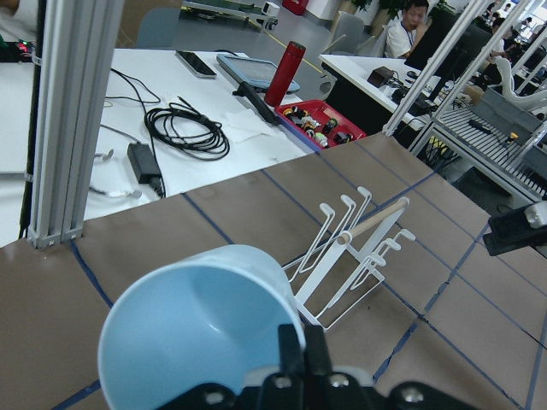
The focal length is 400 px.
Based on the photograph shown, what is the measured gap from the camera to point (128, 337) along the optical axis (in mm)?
168

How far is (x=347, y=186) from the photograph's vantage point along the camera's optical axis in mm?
1052

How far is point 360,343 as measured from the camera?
67.2 centimetres

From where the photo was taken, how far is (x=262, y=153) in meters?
1.147

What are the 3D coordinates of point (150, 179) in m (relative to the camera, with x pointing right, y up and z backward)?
(-0.265, 0.057, -0.843)

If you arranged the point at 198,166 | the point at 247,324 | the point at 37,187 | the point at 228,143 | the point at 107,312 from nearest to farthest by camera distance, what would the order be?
1. the point at 247,324
2. the point at 37,187
3. the point at 107,312
4. the point at 198,166
5. the point at 228,143

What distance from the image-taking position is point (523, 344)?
859mm

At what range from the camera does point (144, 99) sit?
1092mm

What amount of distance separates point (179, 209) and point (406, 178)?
2.590ft

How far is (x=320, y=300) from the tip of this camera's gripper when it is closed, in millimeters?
560

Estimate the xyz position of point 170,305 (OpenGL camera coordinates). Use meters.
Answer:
(-0.052, -0.049, -0.196)

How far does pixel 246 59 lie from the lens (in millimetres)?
1543

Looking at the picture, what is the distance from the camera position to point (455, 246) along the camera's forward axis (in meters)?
1.053

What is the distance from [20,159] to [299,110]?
88.1cm

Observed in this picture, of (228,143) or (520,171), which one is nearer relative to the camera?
(228,143)

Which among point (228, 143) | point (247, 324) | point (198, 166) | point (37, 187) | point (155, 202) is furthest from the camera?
point (228, 143)

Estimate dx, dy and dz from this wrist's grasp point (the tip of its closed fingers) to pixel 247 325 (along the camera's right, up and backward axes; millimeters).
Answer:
(-28, -7, -56)

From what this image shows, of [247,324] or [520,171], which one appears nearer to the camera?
[247,324]

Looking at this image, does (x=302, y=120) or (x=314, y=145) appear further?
(x=302, y=120)

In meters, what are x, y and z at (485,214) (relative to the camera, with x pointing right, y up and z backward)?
(0.685, -0.026, -1.292)

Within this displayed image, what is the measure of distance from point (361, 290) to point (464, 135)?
4.586 feet

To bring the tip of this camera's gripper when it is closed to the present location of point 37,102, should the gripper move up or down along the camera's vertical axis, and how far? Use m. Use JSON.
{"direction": "up", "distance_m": 0.171}

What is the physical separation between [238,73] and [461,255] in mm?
938

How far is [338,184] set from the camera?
3.425 ft

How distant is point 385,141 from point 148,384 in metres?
1.349

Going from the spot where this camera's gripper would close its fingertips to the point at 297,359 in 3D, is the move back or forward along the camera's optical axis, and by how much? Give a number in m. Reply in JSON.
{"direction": "back", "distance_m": 0.031}

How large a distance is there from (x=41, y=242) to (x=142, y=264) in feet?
0.456
